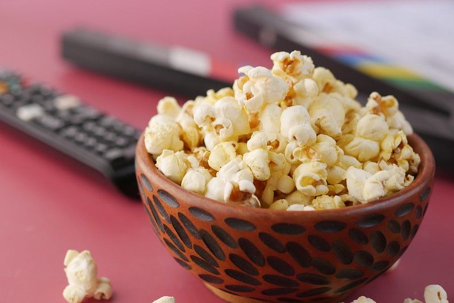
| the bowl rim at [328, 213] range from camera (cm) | 39.6 |
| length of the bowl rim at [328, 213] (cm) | 13.0 |
